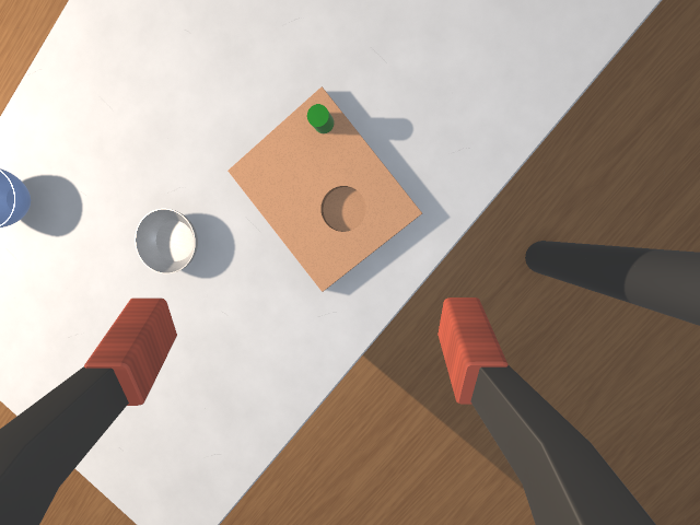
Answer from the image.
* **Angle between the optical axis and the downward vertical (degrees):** 9
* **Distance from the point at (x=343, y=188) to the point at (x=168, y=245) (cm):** 24.7
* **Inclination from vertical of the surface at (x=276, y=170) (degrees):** 90
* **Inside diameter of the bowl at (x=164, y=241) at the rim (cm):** 8.1
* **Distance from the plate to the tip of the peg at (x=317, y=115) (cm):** 3.2
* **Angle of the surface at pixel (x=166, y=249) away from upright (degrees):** 89
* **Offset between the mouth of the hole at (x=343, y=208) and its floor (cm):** 1.4
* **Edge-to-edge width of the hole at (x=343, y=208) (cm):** 5.5
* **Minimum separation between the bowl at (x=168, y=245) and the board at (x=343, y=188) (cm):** 7.8
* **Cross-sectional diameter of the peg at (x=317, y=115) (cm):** 2.5
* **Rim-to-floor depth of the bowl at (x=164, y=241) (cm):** 2.2
